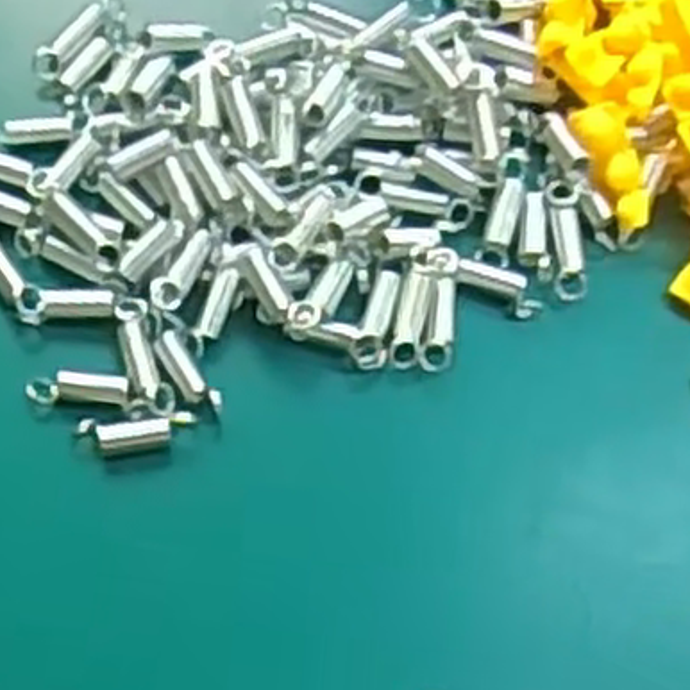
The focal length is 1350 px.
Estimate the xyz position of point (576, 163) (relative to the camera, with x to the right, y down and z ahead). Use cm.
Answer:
(5.4, -4.3, 32.1)

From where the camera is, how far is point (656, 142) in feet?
1.074

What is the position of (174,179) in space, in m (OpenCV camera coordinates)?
(-0.039, -0.038, 0.307)

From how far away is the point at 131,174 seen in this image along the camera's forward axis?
30.6 centimetres

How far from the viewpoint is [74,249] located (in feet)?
0.997

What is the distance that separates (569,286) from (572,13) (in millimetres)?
69

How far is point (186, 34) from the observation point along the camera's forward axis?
323 millimetres

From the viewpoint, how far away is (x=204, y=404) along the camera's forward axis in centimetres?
30.0

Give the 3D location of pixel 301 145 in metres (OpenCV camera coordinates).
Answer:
(-0.010, -0.047, 0.315)

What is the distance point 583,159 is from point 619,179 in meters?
0.010

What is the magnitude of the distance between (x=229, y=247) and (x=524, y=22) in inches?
3.83

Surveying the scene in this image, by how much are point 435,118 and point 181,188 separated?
0.063 metres

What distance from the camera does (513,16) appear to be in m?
0.334

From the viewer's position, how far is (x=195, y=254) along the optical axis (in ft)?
0.998

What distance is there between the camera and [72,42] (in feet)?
1.059

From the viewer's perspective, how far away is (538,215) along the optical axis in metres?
0.323

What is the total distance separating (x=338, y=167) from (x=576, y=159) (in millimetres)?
56

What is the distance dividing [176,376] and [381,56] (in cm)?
9.2
